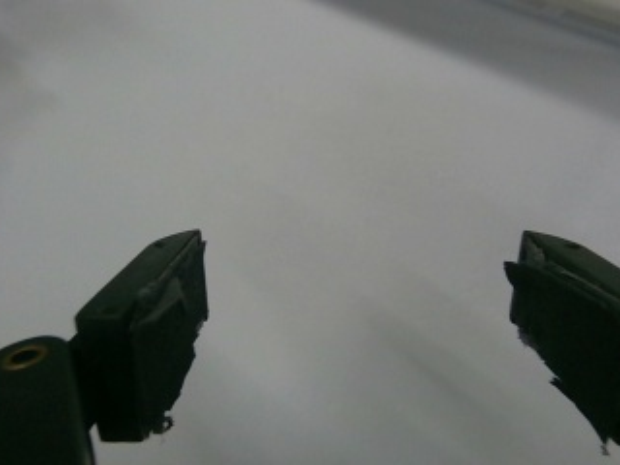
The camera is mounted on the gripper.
- Okay, the spot at pixel x=514, y=421 versus the spot at pixel x=570, y=278: which one's closer to the camera?
- the spot at pixel x=570, y=278
- Distance between the spot at pixel x=210, y=345 and the spot at pixel x=595, y=103 please
I need it in meters.
- 0.210 metres
- Identify whichever of the spot at pixel x=578, y=274 and the spot at pixel x=361, y=320 lies farther from the camera.
- the spot at pixel x=361, y=320
- Report the depth value at the spot at pixel x=595, y=103. I need it in meters.
- 0.196 metres
- please estimate depth for the spot at pixel x=365, y=378
I need it in meters.
- 0.162 metres
- Please tell me the depth of the spot at pixel x=210, y=345 as seen from the camera. I need it in meters.
- 0.179 metres
